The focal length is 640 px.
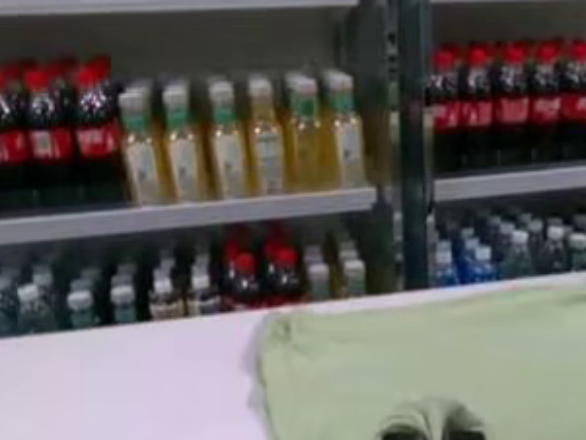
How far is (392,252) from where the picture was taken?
1.16m

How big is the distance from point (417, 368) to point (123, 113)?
0.91 m

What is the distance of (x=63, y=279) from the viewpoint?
4.308 feet

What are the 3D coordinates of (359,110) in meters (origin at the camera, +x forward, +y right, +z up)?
(1.243, 0.130, 0.207)

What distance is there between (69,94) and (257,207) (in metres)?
0.36

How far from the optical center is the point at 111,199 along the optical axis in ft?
3.93

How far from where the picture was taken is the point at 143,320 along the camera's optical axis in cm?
126.2

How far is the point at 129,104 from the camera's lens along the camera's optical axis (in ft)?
3.81

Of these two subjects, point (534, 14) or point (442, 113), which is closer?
point (442, 113)

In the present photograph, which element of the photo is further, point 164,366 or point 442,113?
point 442,113

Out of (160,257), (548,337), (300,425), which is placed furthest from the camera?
(160,257)

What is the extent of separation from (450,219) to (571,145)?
319 mm

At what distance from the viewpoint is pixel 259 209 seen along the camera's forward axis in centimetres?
118.3

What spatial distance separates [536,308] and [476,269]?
2.873 feet

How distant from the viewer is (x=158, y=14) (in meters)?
1.39

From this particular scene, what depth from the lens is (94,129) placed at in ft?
3.81

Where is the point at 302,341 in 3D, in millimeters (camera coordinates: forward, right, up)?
(415, 7, -79)

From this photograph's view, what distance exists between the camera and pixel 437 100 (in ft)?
3.94

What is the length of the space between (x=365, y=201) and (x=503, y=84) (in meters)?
0.35

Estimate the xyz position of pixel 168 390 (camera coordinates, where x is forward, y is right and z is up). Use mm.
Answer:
(392, -73, -102)

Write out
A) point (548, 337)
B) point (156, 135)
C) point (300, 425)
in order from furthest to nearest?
1. point (156, 135)
2. point (548, 337)
3. point (300, 425)

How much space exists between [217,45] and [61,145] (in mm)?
427
